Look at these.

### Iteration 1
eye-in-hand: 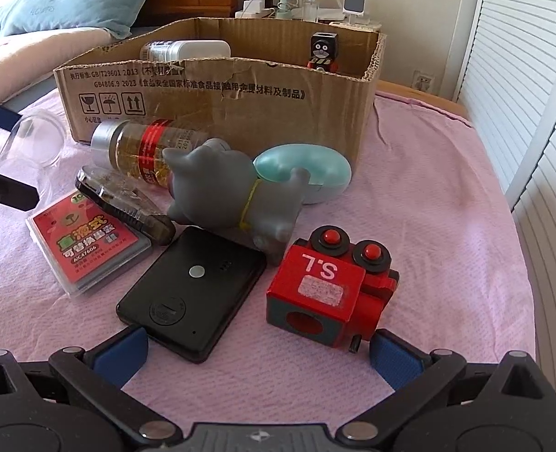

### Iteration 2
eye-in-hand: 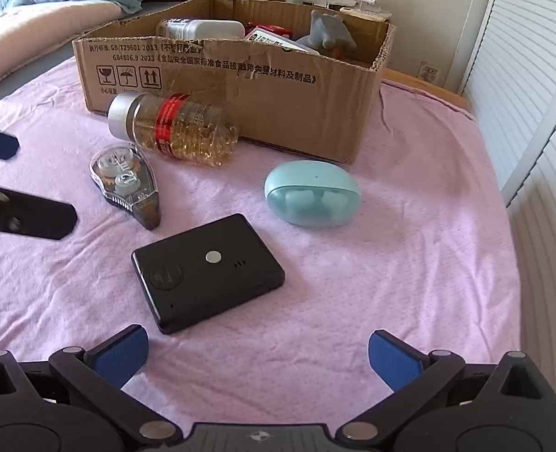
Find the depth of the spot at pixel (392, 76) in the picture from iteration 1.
118 centimeters
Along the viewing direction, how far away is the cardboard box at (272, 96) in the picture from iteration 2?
22 centimeters
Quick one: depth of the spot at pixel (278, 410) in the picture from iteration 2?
13 centimeters
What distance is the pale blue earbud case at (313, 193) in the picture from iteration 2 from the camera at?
19 centimeters
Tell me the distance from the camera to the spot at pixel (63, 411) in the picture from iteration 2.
5 centimeters
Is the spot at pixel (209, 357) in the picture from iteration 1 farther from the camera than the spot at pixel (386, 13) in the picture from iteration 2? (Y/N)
N
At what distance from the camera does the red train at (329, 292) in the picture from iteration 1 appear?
14 centimeters
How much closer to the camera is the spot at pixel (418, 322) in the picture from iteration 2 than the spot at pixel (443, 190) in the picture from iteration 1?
8 centimeters
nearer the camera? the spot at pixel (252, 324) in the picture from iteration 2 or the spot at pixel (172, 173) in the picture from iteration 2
the spot at pixel (252, 324) in the picture from iteration 2
